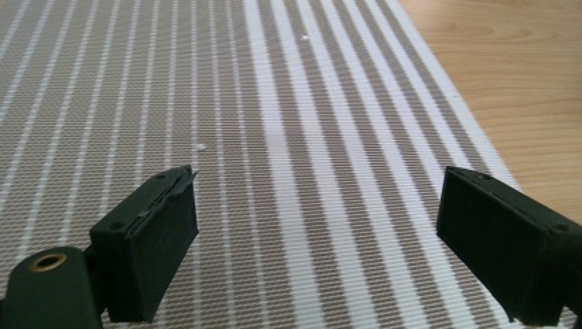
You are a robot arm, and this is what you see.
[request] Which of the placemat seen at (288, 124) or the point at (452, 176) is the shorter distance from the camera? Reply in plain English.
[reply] The point at (452, 176).
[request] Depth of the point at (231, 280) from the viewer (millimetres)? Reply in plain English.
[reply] Somewhere near 122 mm.
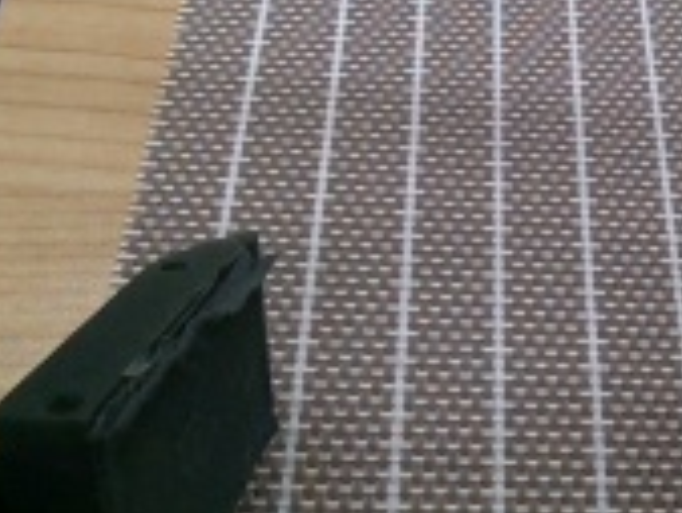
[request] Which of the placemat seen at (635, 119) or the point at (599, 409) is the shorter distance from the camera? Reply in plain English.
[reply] The point at (599, 409).
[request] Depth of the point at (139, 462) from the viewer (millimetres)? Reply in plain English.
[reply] Somewhere near 71 mm.
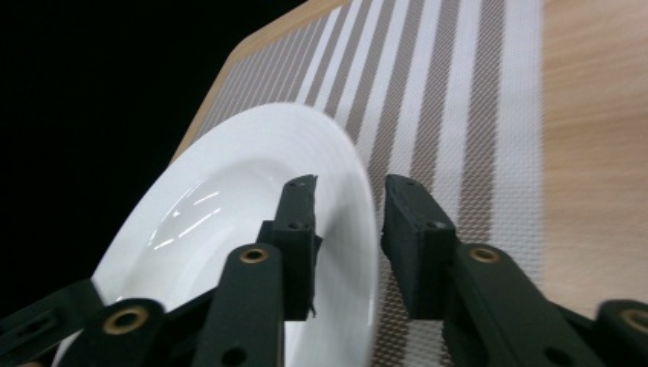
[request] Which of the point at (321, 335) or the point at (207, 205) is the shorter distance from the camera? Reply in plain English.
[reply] The point at (321, 335).
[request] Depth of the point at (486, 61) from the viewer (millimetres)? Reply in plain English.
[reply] Somewhere near 146 mm.
